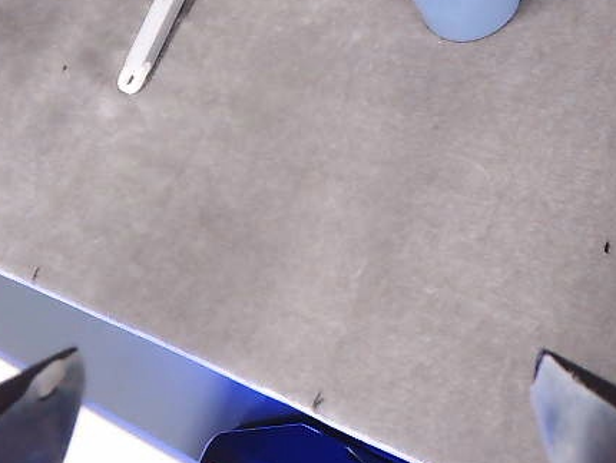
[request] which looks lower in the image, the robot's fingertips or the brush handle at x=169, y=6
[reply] The robot's fingertips
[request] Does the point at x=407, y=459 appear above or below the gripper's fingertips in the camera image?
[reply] Below
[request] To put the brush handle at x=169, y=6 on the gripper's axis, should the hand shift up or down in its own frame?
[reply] Up
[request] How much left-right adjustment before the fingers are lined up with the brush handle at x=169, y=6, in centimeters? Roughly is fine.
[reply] 10 centimeters left
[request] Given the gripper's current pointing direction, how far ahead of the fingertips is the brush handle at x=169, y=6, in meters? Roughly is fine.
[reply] Approx. 0.35 meters
